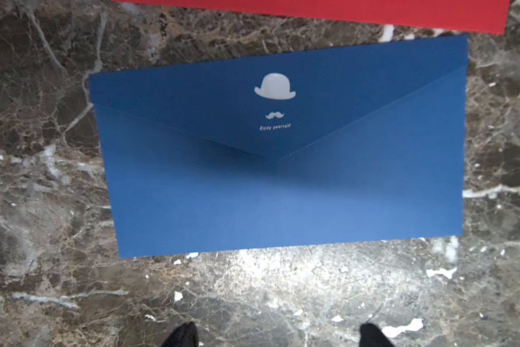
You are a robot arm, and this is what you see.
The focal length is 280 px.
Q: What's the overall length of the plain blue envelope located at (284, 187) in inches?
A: 8.7 inches
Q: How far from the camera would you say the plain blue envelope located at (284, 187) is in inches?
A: 6.8 inches
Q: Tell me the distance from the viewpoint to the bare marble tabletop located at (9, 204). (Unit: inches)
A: 7.3 inches
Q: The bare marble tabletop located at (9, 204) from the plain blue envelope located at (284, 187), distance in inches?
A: 7.2 inches
